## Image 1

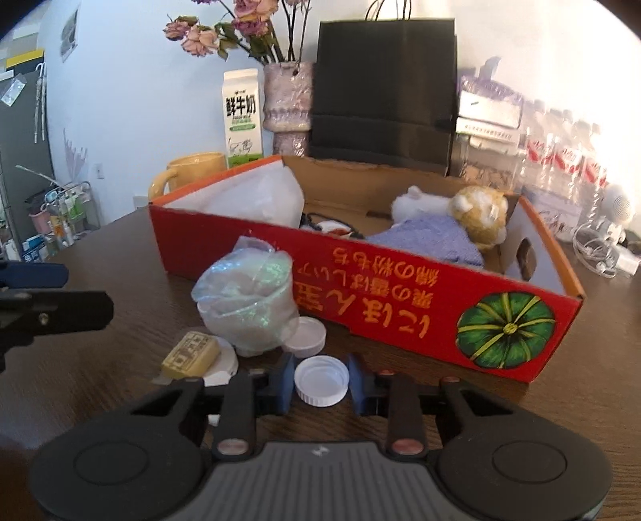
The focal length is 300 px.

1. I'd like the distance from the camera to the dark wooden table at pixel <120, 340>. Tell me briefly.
18.6 cm or so.
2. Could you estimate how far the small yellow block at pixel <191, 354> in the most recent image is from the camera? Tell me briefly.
Around 15.2 cm.
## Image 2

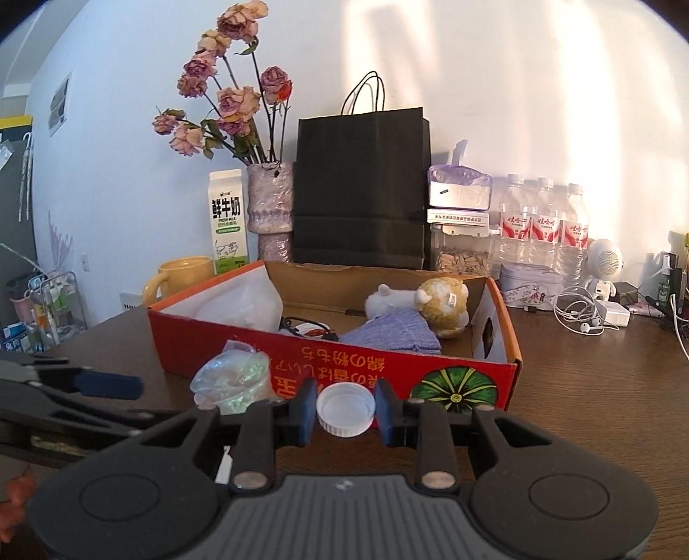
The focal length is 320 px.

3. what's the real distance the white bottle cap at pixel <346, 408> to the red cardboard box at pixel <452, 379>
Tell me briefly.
Around 9.6 cm, point to point.
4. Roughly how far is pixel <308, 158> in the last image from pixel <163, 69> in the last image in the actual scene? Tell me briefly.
Looks like 76.9 cm.
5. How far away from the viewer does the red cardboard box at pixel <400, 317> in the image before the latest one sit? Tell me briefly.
Roughly 17.2 cm.
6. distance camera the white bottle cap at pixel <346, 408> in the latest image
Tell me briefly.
About 12.5 cm.
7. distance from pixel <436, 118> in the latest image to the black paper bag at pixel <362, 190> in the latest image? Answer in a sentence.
It comes to 22.9 cm.
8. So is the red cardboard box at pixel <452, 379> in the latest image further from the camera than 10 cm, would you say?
yes
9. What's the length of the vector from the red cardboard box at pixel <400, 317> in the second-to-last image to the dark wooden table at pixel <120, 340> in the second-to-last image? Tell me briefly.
Roughly 20.1 cm in a straight line.
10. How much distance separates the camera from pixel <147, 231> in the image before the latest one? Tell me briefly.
Maybe 36.0 cm.
